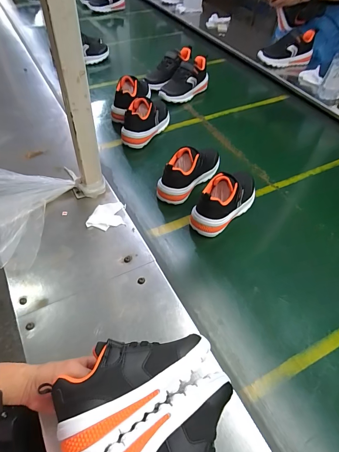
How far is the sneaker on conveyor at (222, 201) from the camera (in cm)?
62.7
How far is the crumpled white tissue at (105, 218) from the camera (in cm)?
61.7
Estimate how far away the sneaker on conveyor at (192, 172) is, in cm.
69.1
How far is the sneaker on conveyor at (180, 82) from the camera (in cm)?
97.6
